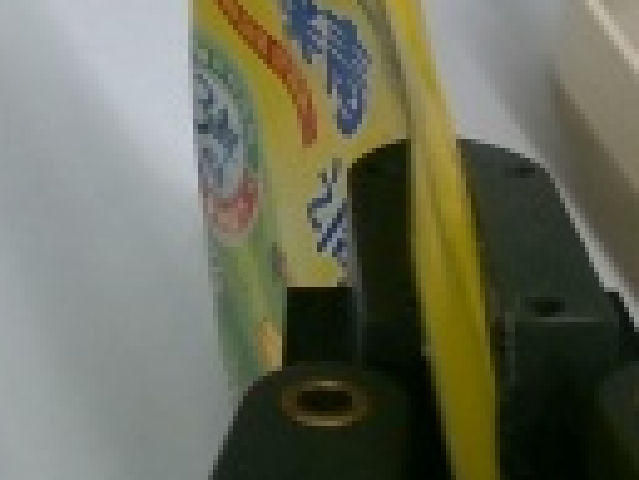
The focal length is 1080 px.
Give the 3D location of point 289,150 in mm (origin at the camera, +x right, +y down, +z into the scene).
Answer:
(-4, -13, 149)

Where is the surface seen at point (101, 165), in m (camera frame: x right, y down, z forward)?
(-0.058, -0.020, 0.290)

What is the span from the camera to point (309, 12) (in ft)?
0.391

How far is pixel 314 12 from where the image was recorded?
11.8 centimetres

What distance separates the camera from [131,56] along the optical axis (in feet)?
1.003

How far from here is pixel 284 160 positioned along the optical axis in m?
0.152

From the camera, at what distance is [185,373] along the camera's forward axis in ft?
0.877

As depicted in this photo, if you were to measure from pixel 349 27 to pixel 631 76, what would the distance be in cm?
16.6

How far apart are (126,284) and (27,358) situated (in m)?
0.030

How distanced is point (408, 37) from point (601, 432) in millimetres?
33

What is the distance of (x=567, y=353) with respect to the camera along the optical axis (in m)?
0.078

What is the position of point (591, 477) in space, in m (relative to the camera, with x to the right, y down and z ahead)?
(0.018, 0.016, 0.072)

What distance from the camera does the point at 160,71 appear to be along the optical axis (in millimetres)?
304

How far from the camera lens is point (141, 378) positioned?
0.266 m

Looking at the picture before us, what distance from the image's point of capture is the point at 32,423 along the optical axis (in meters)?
0.261

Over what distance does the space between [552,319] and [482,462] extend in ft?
0.037

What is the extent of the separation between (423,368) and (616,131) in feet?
0.693

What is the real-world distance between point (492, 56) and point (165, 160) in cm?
10.0
